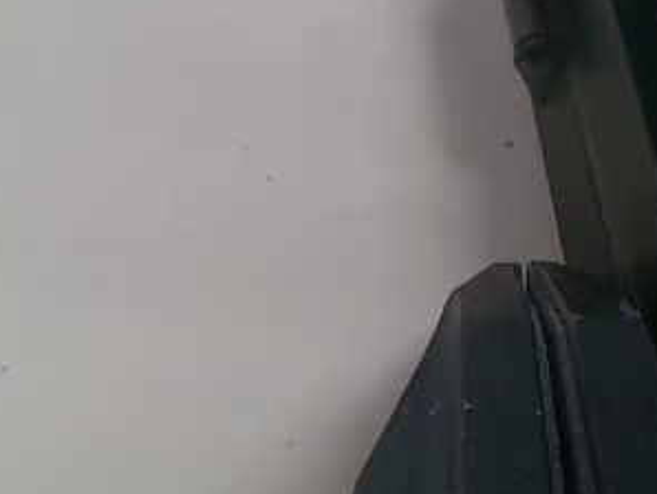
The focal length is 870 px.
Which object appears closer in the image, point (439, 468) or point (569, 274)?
point (439, 468)

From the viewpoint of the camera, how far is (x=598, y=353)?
0.069 meters

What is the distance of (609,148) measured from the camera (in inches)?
3.89

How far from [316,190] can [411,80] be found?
0.91 inches

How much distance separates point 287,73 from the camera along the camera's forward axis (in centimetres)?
12.2

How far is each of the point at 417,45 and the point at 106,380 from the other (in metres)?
0.064

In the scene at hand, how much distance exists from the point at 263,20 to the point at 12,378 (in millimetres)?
60

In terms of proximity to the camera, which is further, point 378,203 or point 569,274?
point 378,203

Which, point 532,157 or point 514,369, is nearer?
point 514,369

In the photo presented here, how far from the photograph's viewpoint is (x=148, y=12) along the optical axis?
12.7 centimetres

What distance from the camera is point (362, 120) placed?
12.0 centimetres

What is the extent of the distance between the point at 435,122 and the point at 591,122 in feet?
0.079

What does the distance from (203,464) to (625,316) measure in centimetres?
4.7

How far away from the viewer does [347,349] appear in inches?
4.04

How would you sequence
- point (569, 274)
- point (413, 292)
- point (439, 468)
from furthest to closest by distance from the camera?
point (413, 292) → point (569, 274) → point (439, 468)

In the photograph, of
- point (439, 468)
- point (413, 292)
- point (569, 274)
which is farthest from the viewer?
point (413, 292)

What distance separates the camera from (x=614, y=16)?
0.323ft

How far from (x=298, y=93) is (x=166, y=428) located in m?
0.049

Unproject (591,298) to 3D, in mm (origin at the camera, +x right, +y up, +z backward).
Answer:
(24, -5, -77)

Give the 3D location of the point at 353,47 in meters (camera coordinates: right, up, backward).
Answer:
(0.004, 0.029, -0.125)

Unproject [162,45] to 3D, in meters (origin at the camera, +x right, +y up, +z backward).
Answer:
(-0.023, 0.028, -0.124)

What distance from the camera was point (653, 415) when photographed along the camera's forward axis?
0.063 metres

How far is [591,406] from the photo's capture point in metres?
0.064
